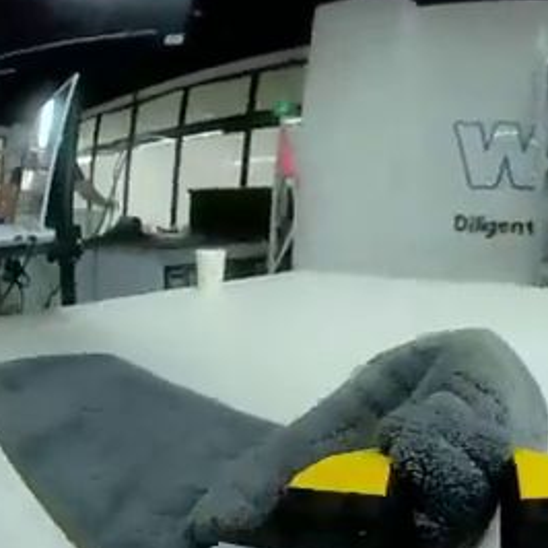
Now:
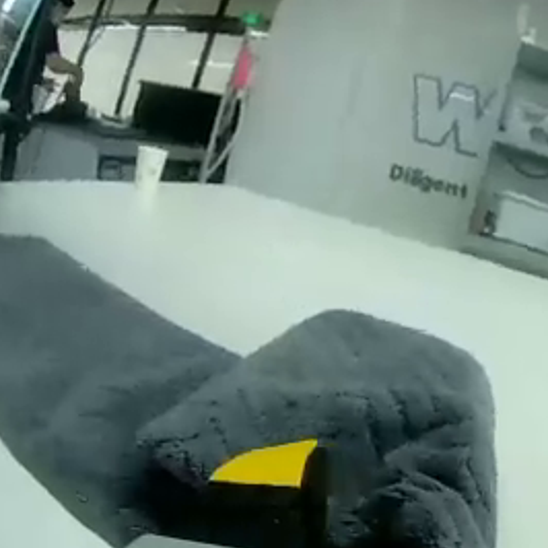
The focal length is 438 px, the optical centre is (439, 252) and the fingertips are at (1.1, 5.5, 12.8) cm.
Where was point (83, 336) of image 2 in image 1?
[153, 437]
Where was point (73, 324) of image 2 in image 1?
[143, 427]
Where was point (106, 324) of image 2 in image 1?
[177, 423]
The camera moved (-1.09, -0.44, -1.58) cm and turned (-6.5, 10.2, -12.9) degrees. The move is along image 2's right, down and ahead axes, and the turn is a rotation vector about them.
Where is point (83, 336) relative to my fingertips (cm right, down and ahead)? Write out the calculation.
Match in image 1: (153, 437)
Lens distortion: too large to triangulate
Estimated depth ~ 20.3 cm
Right of the camera ~ -22.4 cm
Down from the camera ~ 5.3 cm
Offset = (right, down, depth) - fingertips = (-22.4, 5.3, 20.3) - (1.1, 5.5, 12.8) = (-23.5, -0.2, 7.5) cm
If I closed now, would that point be between the fingertips? no
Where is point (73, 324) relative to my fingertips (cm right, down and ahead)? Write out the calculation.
Match in image 1: (143, 427)
Lens distortion: too large to triangulate
Estimated depth ~ 20.9 cm
Right of the camera ~ -24.1 cm
Down from the camera ~ 4.7 cm
Offset = (right, down, depth) - fingertips = (-24.1, 4.7, 20.9) - (1.1, 5.5, 12.8) = (-25.2, -0.8, 8.1) cm
If I closed now, would that point be between the fingertips? no
